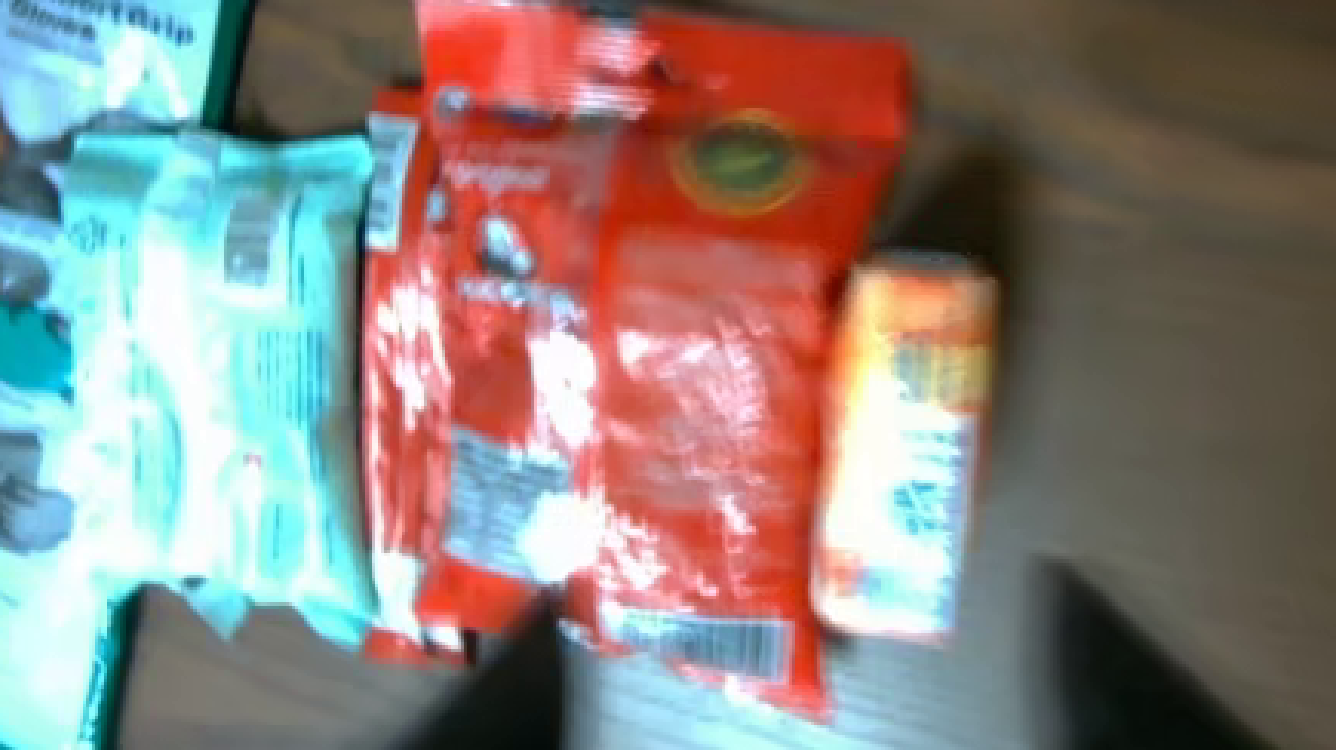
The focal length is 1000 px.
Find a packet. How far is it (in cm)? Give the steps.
Pixel: (213, 219)
Edges: (213, 136), (217, 625)
Size in the image = sqrt((217 - 213)^2 + (625 - 136)^2) = 489 px
True size: about 13.2 cm
Depth = focal length * true size / size in the image = 1000 * 13.2 / 489 = 27.0 cm
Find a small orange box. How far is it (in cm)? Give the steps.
Pixel: (913, 336)
Edges: (881, 633), (925, 255)
Size in the image = sqrt((925 - 881)^2 + (633 - 255)^2) = 381 px
True size: about 7.6 cm
Depth = focal length * true size / size in the image = 1000 * 7.6 / 381 = 19.9 cm
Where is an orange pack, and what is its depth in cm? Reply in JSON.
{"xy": [668, 142], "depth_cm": 22.5}
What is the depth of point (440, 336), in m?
0.244
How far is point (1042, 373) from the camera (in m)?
0.238
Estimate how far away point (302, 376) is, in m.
0.249
